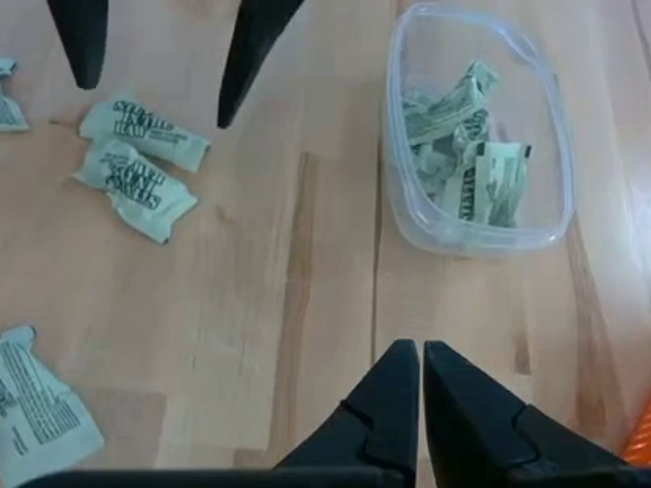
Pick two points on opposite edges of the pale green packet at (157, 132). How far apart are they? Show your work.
Actual span ≈ 5.9 cm
Opposite edges: (90, 111), (207, 148)
Span in the image = √((207 - 90)² + (148 - 111)²) = 123 px
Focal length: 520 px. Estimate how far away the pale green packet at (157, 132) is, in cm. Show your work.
Distance = focal length · actual span / span in the image = 520 · 5.9 / 123 = 24.9 cm
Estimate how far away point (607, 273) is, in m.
0.308
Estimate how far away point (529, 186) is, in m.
0.315
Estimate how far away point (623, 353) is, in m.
0.289
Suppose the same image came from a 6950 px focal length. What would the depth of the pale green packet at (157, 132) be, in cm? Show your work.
Distance = focal length · actual span / span in the image = 6950 · 5.9 / 123 = 333.4 cm
